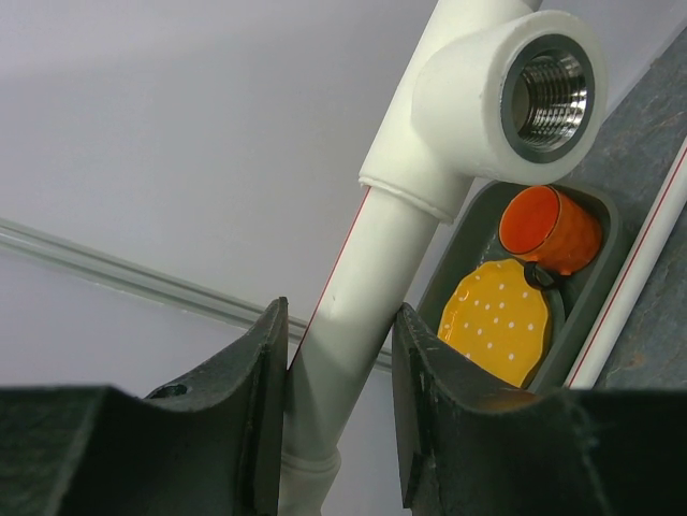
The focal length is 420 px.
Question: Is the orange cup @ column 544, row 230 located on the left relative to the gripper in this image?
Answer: No.

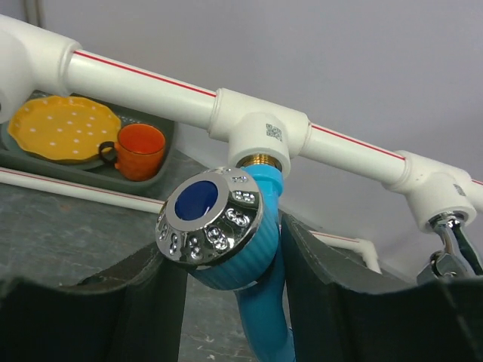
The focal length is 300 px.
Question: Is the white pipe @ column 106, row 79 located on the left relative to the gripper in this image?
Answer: Yes.

